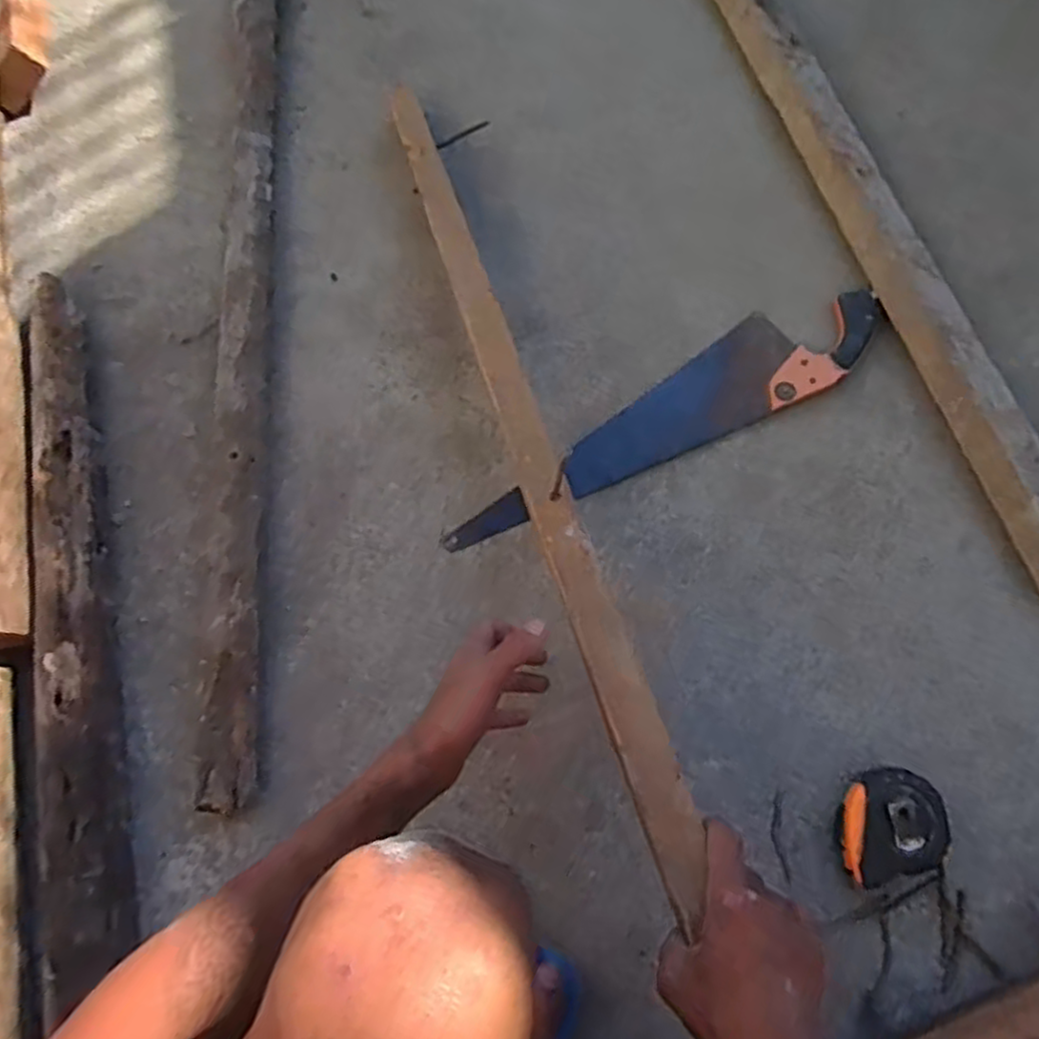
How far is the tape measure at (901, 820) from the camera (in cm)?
58.5
